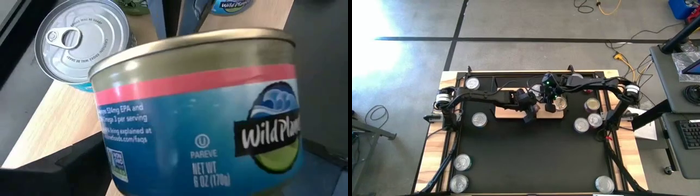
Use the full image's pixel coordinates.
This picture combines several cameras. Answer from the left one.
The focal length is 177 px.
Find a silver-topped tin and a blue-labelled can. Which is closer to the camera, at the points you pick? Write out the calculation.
Silver-topped tin: pixel (81, 44), depth ≈ 15.4 cm
Blue-labelled can: pixel (201, 131), depth ≈ 5.2 cm
Comparison: 5.2 < 15.4
Closer to the camera: blue-labelled can
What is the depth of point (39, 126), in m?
0.175
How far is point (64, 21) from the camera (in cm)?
16.0
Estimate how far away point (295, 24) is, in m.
0.218
